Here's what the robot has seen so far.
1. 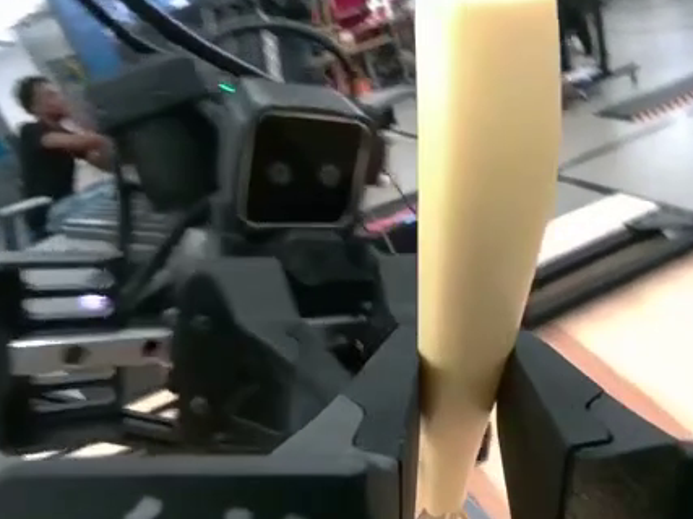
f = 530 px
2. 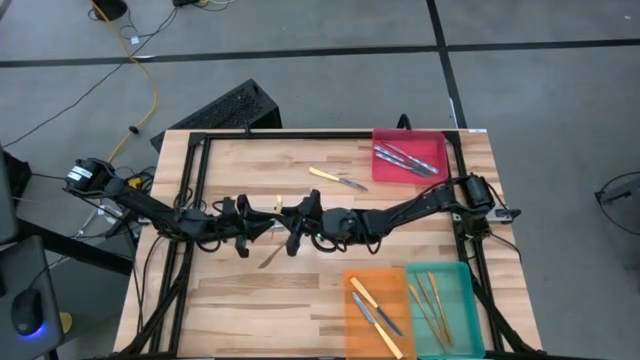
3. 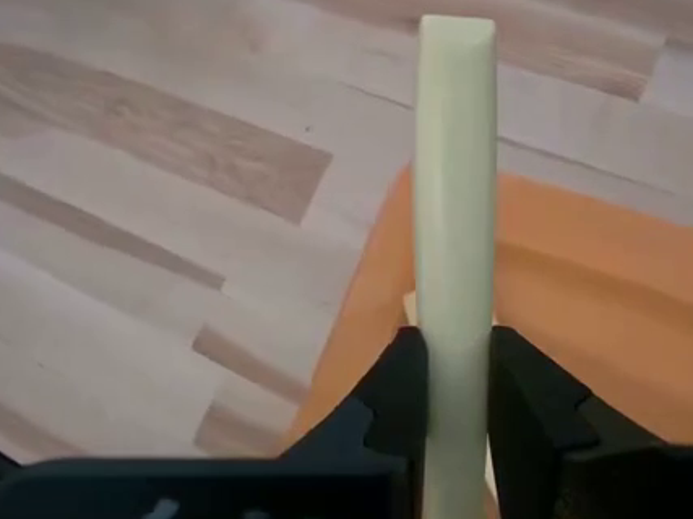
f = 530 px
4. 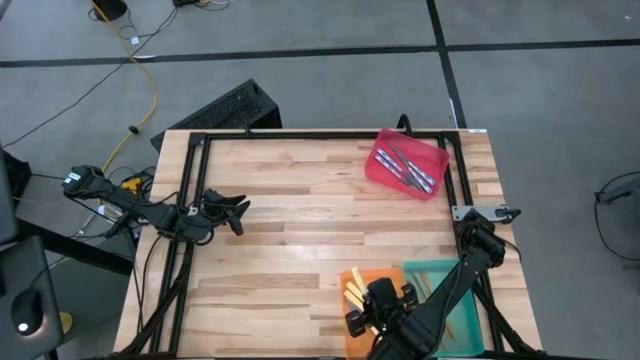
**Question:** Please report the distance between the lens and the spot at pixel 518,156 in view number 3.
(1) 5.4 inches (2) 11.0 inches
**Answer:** 2

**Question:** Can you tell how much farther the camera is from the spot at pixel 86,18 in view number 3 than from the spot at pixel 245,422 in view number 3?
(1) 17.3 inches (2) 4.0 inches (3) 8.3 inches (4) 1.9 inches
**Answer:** 2

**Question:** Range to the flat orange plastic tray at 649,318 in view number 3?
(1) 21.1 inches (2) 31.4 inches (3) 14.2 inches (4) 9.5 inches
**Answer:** 4

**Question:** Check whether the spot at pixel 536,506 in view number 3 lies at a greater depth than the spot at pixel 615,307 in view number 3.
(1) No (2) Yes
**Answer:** 1

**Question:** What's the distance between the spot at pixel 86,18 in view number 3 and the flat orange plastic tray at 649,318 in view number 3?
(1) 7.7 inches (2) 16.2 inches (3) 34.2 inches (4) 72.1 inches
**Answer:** 2

